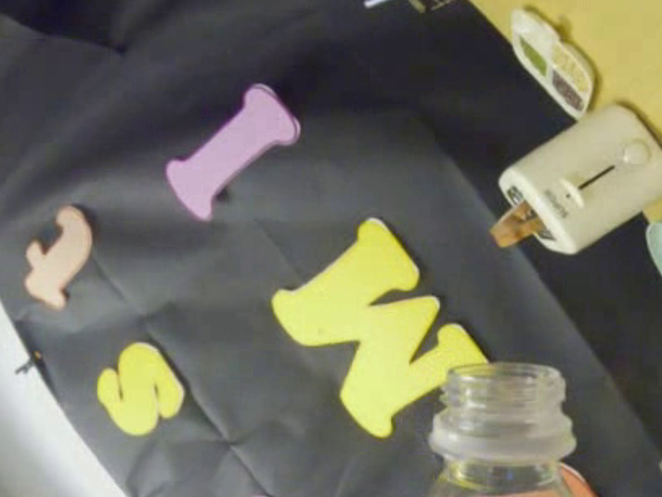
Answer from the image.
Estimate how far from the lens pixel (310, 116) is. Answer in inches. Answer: 36.1 inches
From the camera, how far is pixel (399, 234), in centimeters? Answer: 87.9 centimeters
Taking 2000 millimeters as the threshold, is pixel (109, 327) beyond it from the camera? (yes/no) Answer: no
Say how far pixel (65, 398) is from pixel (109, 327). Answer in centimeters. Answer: 33.5 centimeters
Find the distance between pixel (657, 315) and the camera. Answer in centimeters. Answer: 71.8 centimeters
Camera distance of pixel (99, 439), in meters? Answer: 1.215 meters
